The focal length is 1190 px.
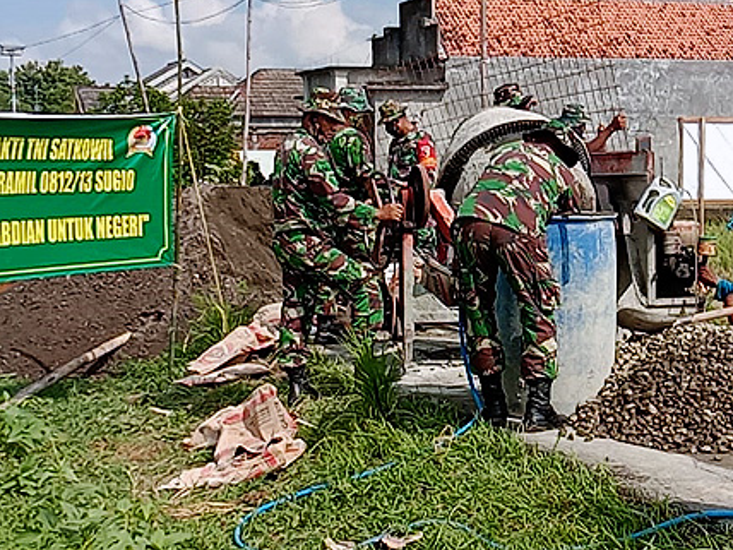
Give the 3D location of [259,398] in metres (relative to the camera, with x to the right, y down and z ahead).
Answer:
(-0.58, 0.67, 6.51)

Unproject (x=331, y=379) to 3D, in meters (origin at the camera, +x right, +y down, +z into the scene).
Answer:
(-0.23, 0.69, 7.79)

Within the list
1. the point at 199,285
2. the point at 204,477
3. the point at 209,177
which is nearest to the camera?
the point at 204,477

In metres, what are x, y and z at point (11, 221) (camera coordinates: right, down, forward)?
(-2.16, -0.32, 7.33)

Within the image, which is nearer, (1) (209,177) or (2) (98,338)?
(2) (98,338)

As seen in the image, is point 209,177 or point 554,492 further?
point 209,177

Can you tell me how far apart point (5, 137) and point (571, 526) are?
171 inches

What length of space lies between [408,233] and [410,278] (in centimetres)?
29

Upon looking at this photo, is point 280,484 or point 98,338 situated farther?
point 98,338

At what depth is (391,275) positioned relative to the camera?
9009 millimetres

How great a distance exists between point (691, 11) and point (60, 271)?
28230 mm

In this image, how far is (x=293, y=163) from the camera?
24.3 feet

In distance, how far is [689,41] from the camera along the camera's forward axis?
31.5 meters

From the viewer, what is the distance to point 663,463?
562cm

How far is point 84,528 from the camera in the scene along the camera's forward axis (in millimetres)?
4749

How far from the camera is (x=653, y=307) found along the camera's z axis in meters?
8.27

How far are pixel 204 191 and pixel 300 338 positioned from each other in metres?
7.74

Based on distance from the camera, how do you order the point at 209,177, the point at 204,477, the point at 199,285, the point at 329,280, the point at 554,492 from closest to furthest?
the point at 554,492, the point at 204,477, the point at 329,280, the point at 199,285, the point at 209,177

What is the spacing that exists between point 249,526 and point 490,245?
1854 mm

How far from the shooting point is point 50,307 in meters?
10.8

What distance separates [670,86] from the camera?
28405mm

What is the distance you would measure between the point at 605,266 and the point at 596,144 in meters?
3.99

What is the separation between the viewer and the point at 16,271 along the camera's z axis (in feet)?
24.2
